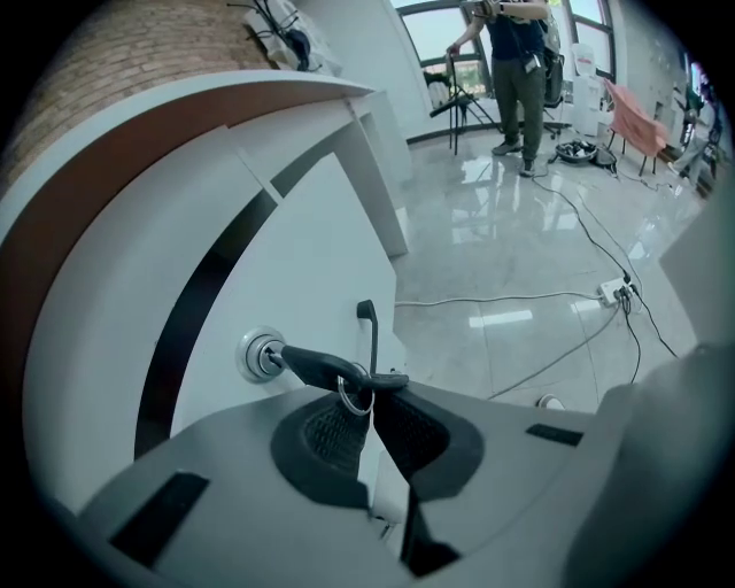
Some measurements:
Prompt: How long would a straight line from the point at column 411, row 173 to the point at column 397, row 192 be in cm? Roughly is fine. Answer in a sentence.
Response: I get 63 cm.

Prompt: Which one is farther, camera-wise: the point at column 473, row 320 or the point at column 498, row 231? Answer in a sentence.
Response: The point at column 498, row 231 lies farther out.

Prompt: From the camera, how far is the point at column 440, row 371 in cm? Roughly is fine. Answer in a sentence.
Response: Its depth is about 54 cm.

